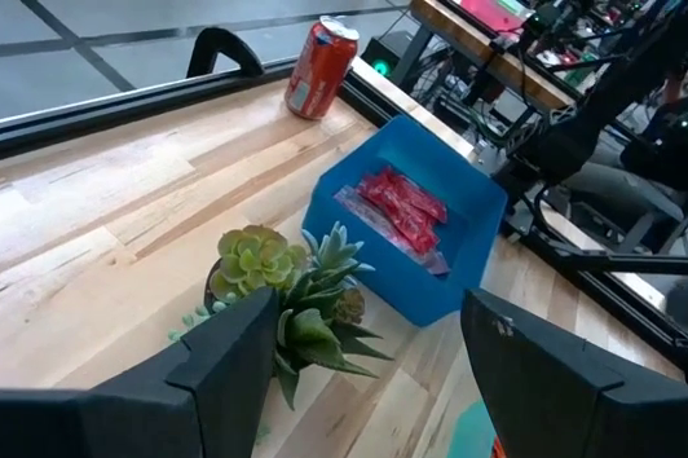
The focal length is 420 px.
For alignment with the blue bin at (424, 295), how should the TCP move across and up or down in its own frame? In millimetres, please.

right by 72 millimetres, then down by 132 millimetres

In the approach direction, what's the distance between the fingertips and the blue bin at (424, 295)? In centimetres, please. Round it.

around 26 centimetres

